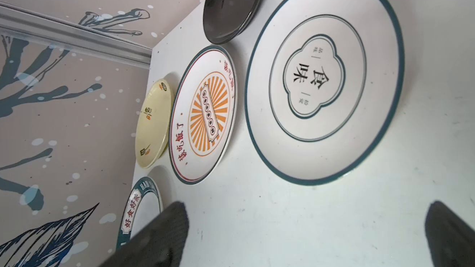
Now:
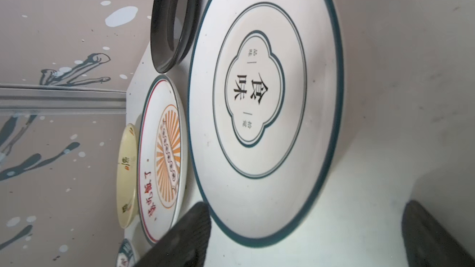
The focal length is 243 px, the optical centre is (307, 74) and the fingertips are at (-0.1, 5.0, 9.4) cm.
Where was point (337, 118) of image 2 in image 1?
[391, 112]
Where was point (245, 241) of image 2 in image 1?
[294, 180]
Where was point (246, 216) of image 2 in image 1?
[296, 165]
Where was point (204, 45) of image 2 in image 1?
[270, 33]
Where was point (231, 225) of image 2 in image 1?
[281, 169]
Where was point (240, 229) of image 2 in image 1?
[290, 172]
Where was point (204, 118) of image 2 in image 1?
[260, 90]
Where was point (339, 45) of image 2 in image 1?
[402, 63]
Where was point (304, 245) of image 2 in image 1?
[341, 192]
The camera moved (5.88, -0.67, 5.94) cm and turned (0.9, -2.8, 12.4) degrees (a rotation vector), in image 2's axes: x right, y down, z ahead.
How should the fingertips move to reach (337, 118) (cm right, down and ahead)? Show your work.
In image 1: (391, 112)
Lens distortion: small
With the camera's turn undone = (391, 112) rotated by (-0.9, 2.8, -12.4) degrees = (411, 96)
Shift in x = 411 − 337 = 74 px
Pixels from centre = 411 − 307 = 104 px
Depth = (focal length × move right − pixels from centre × move ahead) / shift = (243 × 5.88 − 104 × 5.94) / 74 = (1428.84 − 617.76) / 74 = 811.08 / 74 = 11.0 cm
Right of the camera = (x − centre x) × depth / focal length = (337 − 307) × 11.0 / 243 = 1.4 cm
Down from the camera = (y − centre y) × depth / focal length = (118 − 74) × 11.0 / 243 = 2.0 cm
From the fingertips = (right, down, depth) − fingertips = (1.4, 2.0, 11.0) − (-0.1, 5.0, 9.4) = (1.5, -3.0, 1.6) cm
Between the fingers? no
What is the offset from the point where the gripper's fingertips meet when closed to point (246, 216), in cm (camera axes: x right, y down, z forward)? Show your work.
In image 1: (296, 165)
Lens distortion: small
With the camera's turn undone = (296, 165) rotated by (-0.9, 2.8, -12.4) degrees = (328, 168)
Shift in x = 328 − 246 = 82 px
Pixels from centre = 328 − 307 = 21 px
Depth = (focal length × move right − pixels from centre × move ahead) / shift = (243 × 5.88 − 21 × 5.94) / 82 = (1428.84 − 124.74) / 82 = 1304.1 / 82 = 15.9 cm
Right of the camera ≈ -4.0 cm
Down from the camera ≈ 8.7 cm
From the fingertips = (right, down, depth) − fingertips = (-4.0, 8.7, 15.9) − (-0.1, 5.0, 9.4) = (-3.9, 3.7, 6.5) cm
Between the fingers? no
